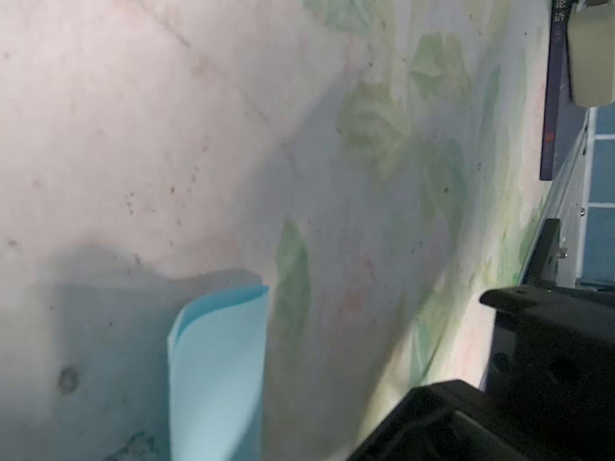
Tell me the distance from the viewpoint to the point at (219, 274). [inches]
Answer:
about 3.8 inches
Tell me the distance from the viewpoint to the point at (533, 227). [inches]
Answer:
about 17.4 inches
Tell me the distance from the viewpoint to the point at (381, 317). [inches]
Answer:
about 7.1 inches
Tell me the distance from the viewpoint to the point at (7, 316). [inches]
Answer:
about 2.2 inches
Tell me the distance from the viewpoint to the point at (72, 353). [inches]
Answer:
about 2.6 inches
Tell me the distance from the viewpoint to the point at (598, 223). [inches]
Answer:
about 28.2 inches
